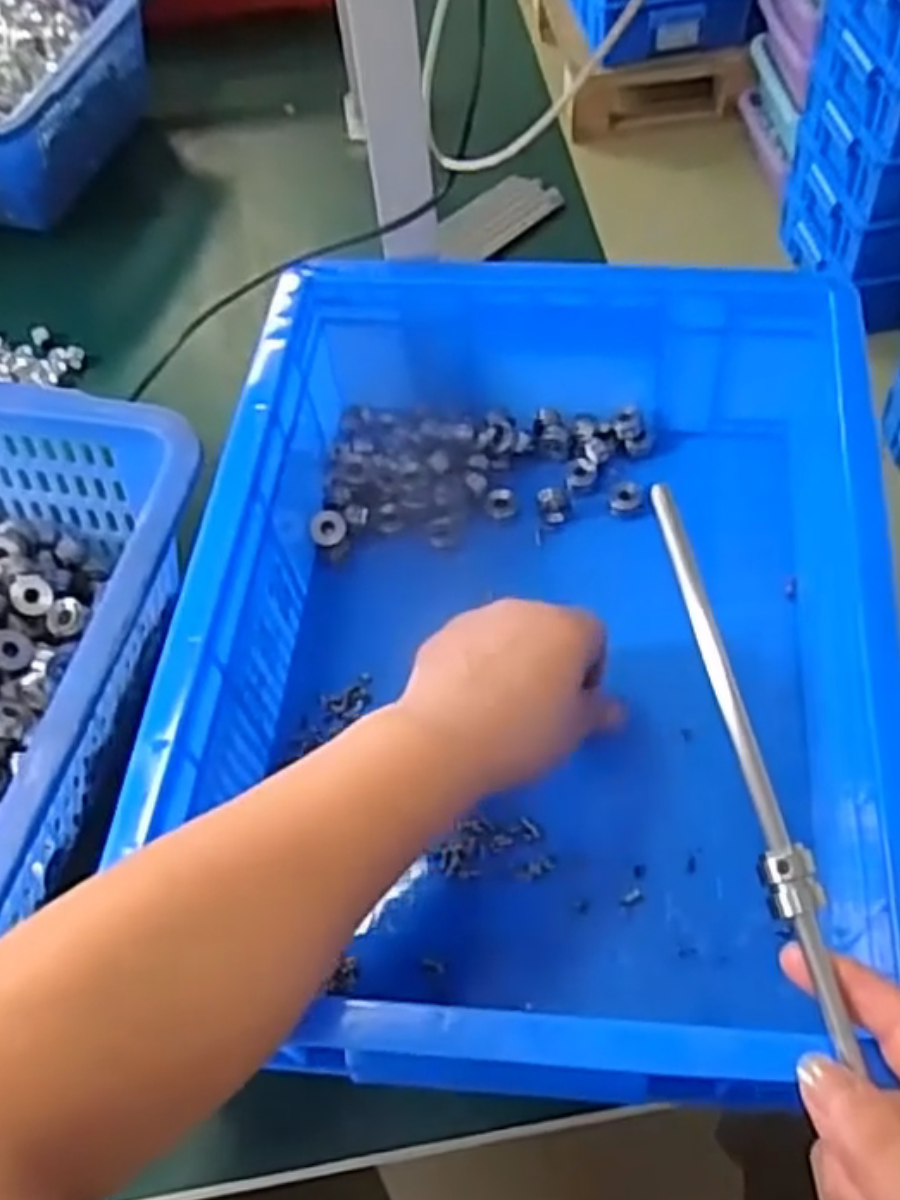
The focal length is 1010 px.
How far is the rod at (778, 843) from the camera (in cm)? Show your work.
Opposite edges: (658, 483), (857, 1073)
Physical size ≈ 21.7 cm
Size in the image = √((857 − 658)² + (1073 − 483)²) = 623 px
Distance from the camera = focal length × physical size ÷ size in the image = 1010 × 21.7 ÷ 623 = 35.2 cm
